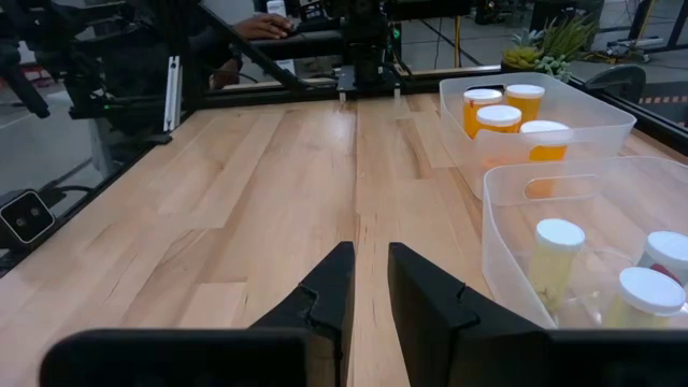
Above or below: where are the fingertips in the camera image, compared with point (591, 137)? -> Below
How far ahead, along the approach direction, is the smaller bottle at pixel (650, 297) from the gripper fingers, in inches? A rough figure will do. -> 2 inches
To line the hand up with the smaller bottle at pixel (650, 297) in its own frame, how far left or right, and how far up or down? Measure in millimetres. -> Right 141 millimetres, down 50 millimetres
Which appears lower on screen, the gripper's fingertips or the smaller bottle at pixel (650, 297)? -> The smaller bottle at pixel (650, 297)
